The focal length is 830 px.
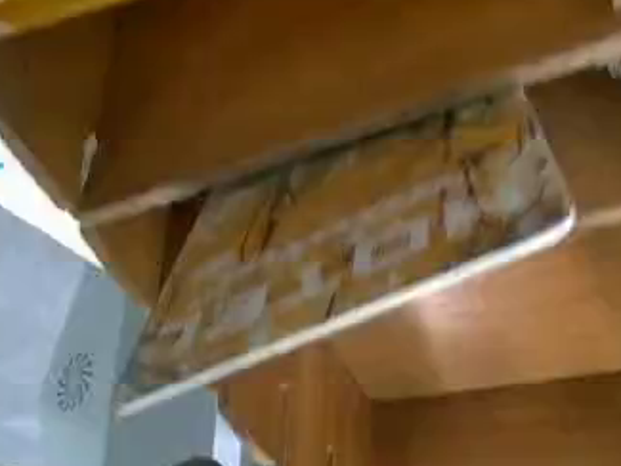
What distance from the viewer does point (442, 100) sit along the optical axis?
11.4 cm

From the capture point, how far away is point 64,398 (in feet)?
3.87

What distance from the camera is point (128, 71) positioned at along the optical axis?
15.6cm

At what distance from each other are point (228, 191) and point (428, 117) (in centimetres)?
3.5

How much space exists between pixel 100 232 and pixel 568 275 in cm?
10.3

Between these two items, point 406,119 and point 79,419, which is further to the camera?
point 79,419

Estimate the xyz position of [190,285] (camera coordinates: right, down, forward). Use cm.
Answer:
(-1.5, 0.7, 10.6)

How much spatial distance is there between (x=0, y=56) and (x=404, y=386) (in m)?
0.13

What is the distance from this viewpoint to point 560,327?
0.648ft

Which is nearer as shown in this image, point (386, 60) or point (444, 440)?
point (386, 60)

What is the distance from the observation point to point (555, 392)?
208 mm

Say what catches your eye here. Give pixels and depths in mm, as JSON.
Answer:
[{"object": "yellow patterned card", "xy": [344, 237], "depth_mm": 95}]

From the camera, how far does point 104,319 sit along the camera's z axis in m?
1.18

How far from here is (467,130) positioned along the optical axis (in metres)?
0.10

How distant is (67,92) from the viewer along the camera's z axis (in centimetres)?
14.9

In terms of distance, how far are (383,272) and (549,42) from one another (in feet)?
0.14

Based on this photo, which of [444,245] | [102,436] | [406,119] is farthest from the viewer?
[102,436]

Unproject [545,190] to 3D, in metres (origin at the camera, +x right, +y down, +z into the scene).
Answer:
(0.022, -0.004, 0.080)
